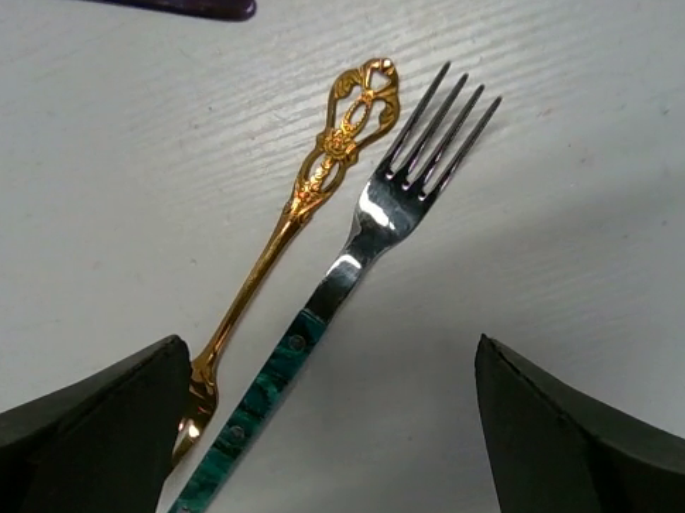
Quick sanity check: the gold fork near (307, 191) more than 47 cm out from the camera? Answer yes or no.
no
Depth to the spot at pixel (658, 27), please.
around 18.7 cm
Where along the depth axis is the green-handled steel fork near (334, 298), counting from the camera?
around 20.8 cm
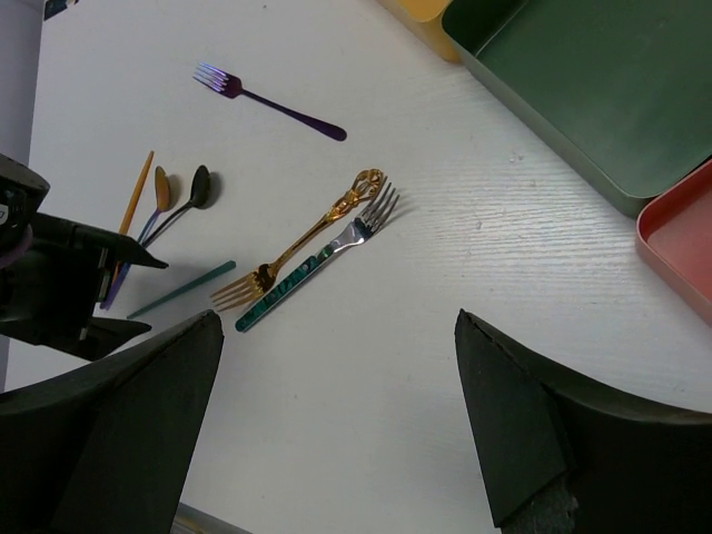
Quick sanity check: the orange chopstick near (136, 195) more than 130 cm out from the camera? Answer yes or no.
no
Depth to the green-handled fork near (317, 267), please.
around 38.7 cm
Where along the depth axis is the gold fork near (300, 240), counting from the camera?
around 40.1 cm
